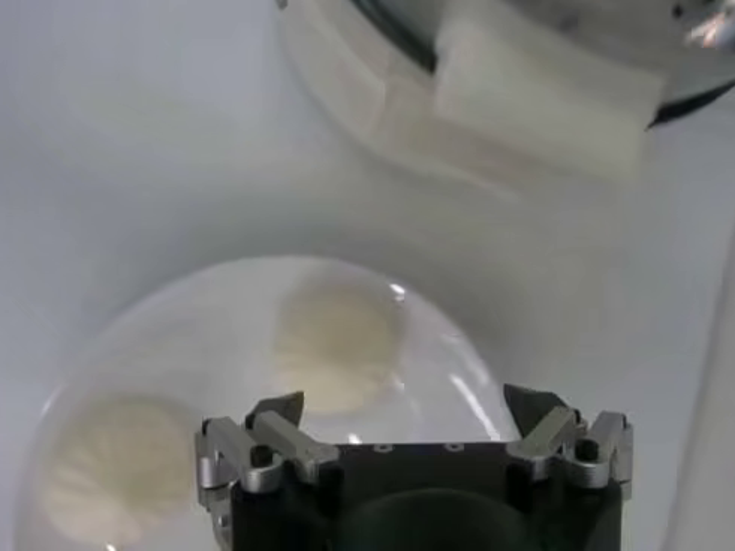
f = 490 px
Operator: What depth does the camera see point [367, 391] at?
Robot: 13.4in
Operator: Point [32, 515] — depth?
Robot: 11.6in
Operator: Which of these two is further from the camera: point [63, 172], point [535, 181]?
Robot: point [535, 181]
